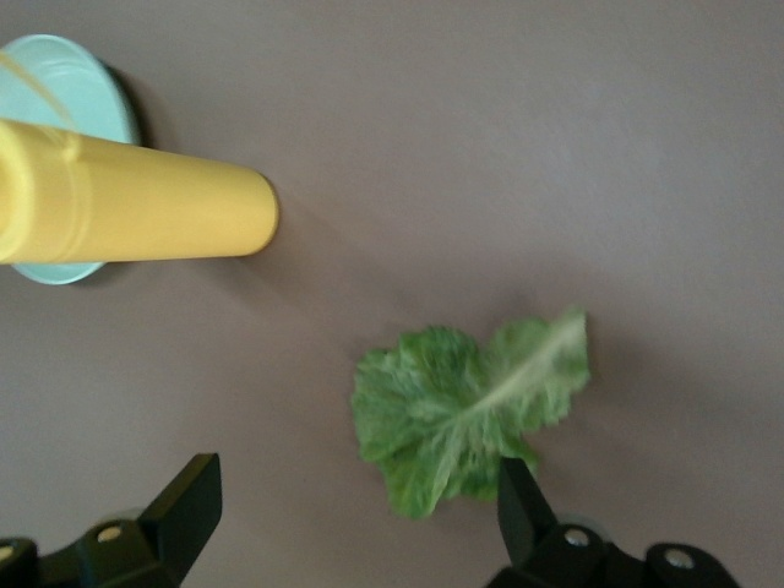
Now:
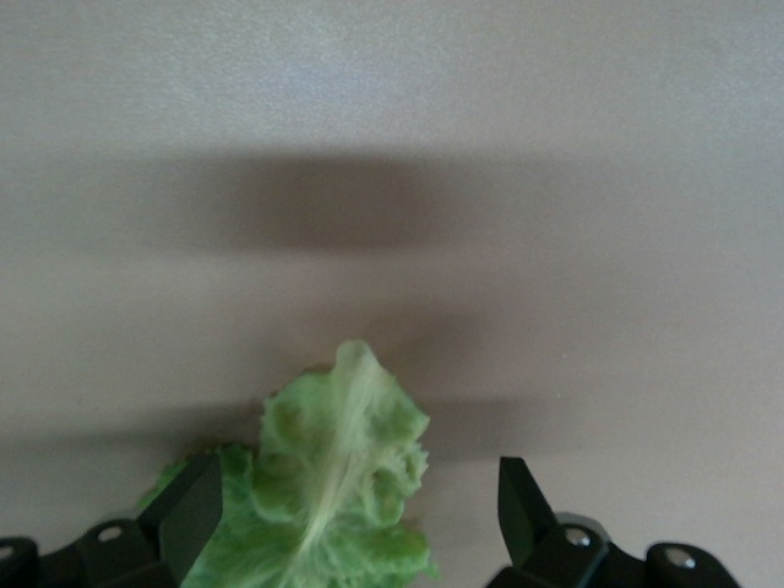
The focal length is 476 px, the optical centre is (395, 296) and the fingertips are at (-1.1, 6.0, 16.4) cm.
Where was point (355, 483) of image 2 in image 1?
[525, 388]
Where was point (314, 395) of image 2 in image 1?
[533, 330]
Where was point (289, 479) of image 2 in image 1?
[490, 368]
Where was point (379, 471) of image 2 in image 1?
[541, 392]
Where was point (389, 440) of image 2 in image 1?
[562, 374]
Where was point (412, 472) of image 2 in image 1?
[556, 409]
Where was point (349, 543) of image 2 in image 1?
[497, 425]
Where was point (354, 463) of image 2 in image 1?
[536, 373]
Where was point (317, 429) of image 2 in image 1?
[524, 347]
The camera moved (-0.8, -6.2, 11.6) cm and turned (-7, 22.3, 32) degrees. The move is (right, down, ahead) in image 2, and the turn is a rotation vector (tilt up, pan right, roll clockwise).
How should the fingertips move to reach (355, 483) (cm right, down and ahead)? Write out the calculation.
In image 1: (525, 388)
Lens distortion: small
With the camera's turn undone = (525, 388) rotated by (7, -22.3, -32) degrees = (357, 300)
Parallax in y = 300 − 483 = -183 px
Pixels from centre = 300 − 296 = 4 px
Depth = (focal length × move down − pixels from centre × move ahead) / parallax = (476 × (-6.2) − 4 × 11.6) / (-183) = (-2951.2 − 46.4) / (-183) = -2997.6 / (-183) = 16.4 cm
Right of the camera = (x − centre x) × depth / focal length = (355 − 395) × 16.4 / 476 = -1.4 cm
Down from the camera = (y − centre y) × depth / focal length = (483 − 296) × 16.4 / 476 = 6.4 cm
Offset = (right, down, depth) − fingertips = (-1.4, 6.4, 16.4) − (-1.1, 6.0, 16.4) = (-0.3, 0.4, 0.0) cm
Would closing now pinch that exact spot? yes
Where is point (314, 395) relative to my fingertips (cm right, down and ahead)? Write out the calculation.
In image 1: (533, 330)
Lens distortion: small
With the camera's turn undone = (533, 330) rotated by (7, -22.3, -32) degrees = (334, 248)
Parallax in y = 248 − 395 = -147 px
Pixels from centre = 248 − 296 = -48 px
Depth = (focal length × move down − pixels from centre × move ahead) / parallax = (476 × (-6.2) − (-48) × 11.6) / (-147) = (-2951.2 − (-556.8)) / (-147) = -2394.4 / (-147) = 16.3 cm
Right of the camera = (x − centre x) × depth / focal length = (314 − 395) × 16.3 / 476 = -2.8 cm
Down from the camera = (y − centre y) × depth / focal length = (395 − 296) × 16.3 / 476 = 3.4 cm
Offset = (right, down, depth) − fingertips = (-2.8, 3.4, 16.3) − (-1.1, 6.0, 16.4) = (-1.7, -2.6, -0.1) cm
Would closing now pinch that exact spot? no
